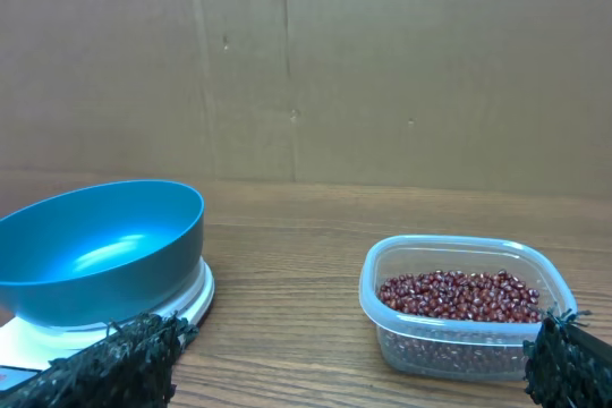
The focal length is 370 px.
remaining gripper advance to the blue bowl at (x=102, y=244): 24.7 cm.
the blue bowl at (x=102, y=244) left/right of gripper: Left.
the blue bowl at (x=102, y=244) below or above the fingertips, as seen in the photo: Above.
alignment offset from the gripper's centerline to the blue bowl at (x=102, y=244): Left: 26.4 cm and down: 12.3 cm.
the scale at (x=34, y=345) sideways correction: Left: 26.2 cm.
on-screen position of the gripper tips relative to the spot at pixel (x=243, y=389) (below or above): Above.
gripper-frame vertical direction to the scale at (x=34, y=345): Down.
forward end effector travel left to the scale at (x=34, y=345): 14.5 cm.
